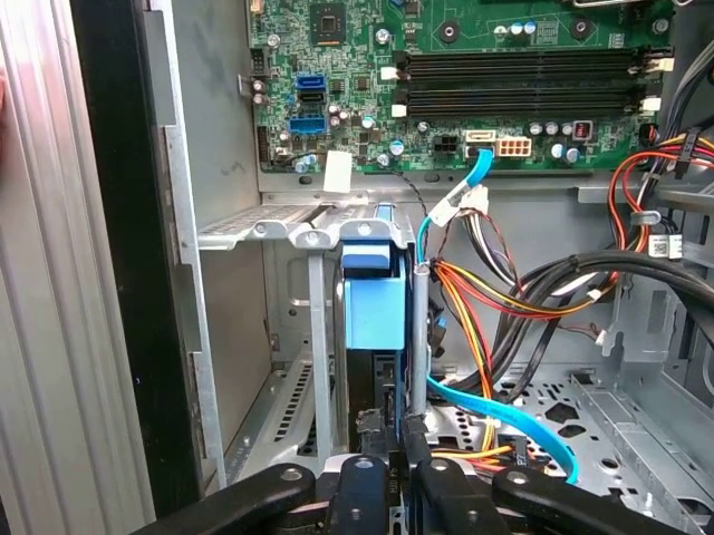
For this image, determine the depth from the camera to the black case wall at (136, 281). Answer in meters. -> Around 0.144m.
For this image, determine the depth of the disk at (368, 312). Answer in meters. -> Around 0.159m.
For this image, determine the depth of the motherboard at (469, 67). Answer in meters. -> Around 0.259m.
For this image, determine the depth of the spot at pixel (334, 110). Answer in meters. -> Around 0.267m.
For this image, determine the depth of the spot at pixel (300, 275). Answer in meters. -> Around 0.320m.
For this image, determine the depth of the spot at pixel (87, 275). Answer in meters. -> Around 0.335m.
